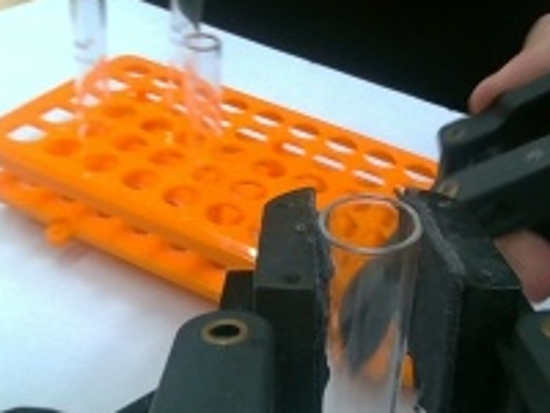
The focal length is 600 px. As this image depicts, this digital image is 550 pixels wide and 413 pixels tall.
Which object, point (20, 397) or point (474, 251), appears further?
point (20, 397)

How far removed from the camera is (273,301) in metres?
0.080

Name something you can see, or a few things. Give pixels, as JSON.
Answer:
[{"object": "clear glass test tube", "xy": [356, 356]}]

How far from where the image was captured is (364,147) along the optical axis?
0.329 meters

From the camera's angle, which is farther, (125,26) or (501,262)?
(125,26)

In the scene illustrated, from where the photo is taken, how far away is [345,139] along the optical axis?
0.333 m

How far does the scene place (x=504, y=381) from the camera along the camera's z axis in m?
0.076

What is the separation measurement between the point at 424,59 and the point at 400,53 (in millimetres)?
49

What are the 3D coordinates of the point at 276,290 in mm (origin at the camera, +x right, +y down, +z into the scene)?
(0, 11, 79)

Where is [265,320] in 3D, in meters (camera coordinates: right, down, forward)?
(-0.001, 0.015, 0.076)

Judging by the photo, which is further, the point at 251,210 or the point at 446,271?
the point at 251,210

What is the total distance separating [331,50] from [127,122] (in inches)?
36.67

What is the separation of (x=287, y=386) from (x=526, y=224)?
9.6 cm

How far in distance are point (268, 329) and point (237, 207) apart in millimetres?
201

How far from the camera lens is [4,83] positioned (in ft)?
1.408

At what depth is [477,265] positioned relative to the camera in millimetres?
81

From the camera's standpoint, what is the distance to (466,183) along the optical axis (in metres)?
0.151

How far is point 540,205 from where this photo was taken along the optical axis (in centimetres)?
14.8
